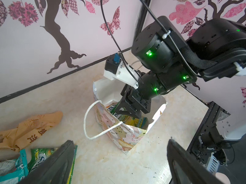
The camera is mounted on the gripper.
Along the camera's viewing axis, the teal packet at x=2, y=167 is 32.8 centimetres out.
The image puts the tan-orange packet at x=22, y=132 at a depth of 36.5 centimetres.
Of the spot at x=208, y=93 and the spot at x=18, y=113, nearest the camera position is the spot at x=18, y=113.
